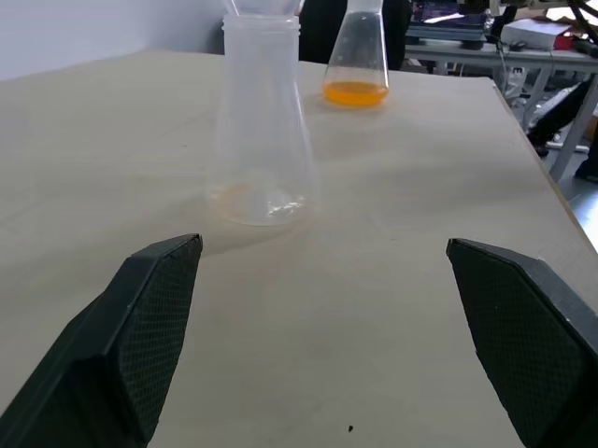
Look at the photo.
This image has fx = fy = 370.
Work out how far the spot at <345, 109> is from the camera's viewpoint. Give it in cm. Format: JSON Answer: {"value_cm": 52.9}
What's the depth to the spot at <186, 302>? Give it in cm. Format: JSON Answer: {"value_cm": 9.1}
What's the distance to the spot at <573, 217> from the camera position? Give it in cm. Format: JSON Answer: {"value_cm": 29.7}
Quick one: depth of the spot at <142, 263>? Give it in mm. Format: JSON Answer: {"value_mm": 73}
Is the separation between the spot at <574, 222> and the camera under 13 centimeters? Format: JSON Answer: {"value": false}
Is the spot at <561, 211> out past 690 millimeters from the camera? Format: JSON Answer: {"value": false}
